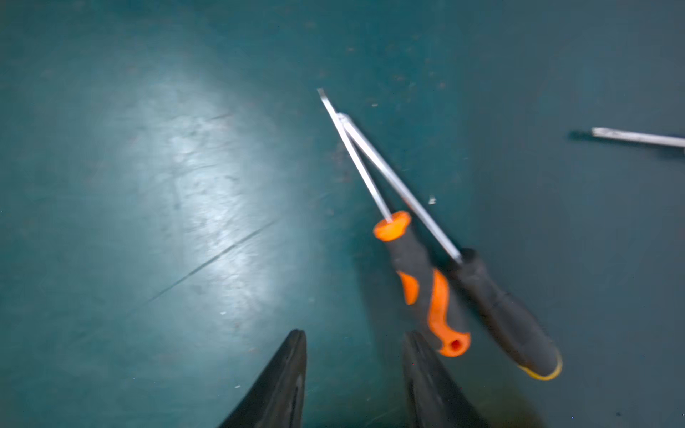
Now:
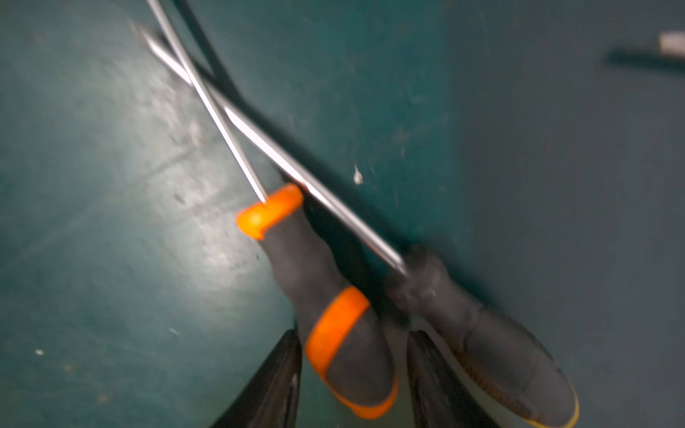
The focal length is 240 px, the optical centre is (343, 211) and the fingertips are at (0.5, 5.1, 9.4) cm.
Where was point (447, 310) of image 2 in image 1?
[482, 289]
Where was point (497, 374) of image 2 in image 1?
[509, 331]
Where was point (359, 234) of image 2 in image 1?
[437, 238]
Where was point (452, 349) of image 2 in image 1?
[482, 314]
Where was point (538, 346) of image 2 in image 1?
[534, 318]
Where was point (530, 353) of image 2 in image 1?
[530, 321]
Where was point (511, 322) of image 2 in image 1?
[518, 302]
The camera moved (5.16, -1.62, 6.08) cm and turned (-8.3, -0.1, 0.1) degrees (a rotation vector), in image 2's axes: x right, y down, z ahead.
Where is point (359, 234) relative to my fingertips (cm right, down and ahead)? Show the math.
Same point in image 1: (437, 238)
Lens distortion: small
Corrected for the turn = (437, 238) rotated by (8.3, 0.1, -0.1) degrees = (437, 203)
Disparity in x = 437 - 359 = 78 px
Pixels from centre = 437 - 343 = 94 px
Depth = (focal length * move right - pixels from centre * move ahead) / disparity = (240 * 5.16 - 94 * 6.08) / 78 = (1238.4 - 571.52) / 78 = 666.88 / 78 = 8.5 cm
Right of the camera = (x - centre x) * depth / focal length = (359 - 343) * 8.5 / 240 = 0.6 cm
Down from the camera = (y - centre y) * depth / focal length = (234 - 211) * 8.5 / 240 = 0.8 cm
Offset = (right, down, depth) - fingertips = (0.6, 0.8, 8.5) - (0.5, 5.1, 9.4) = (0.1, -4.3, -0.9) cm
If I closed now, would that point be between the fingertips? no
